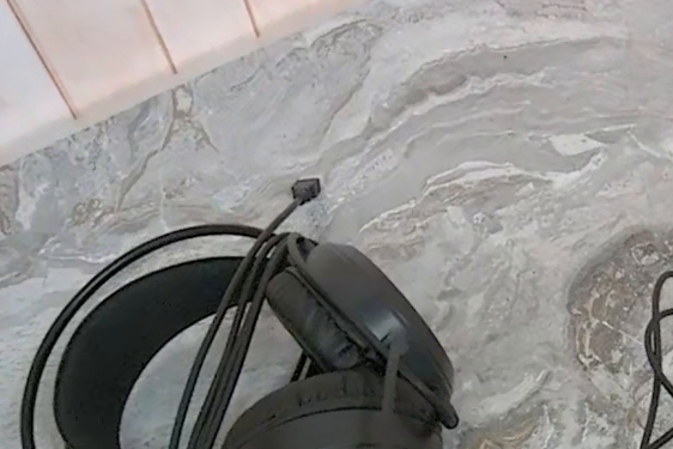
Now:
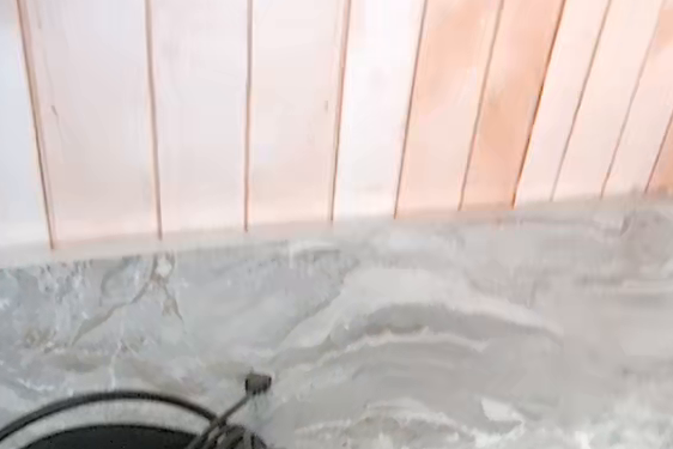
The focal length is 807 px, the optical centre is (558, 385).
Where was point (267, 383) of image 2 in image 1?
[317, 187]
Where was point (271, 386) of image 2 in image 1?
[322, 189]
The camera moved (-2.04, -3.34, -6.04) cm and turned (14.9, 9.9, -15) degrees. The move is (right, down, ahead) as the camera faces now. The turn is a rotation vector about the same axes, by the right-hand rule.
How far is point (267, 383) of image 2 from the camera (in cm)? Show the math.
In image 1: (317, 187)
Lens distortion: small, but non-square pixels can throw off triangulation
Depth by eye ≈ 56.2 cm
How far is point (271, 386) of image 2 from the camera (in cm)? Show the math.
In image 1: (322, 189)
Lens distortion: small, but non-square pixels can throw off triangulation
Depth by eye ≈ 58.0 cm
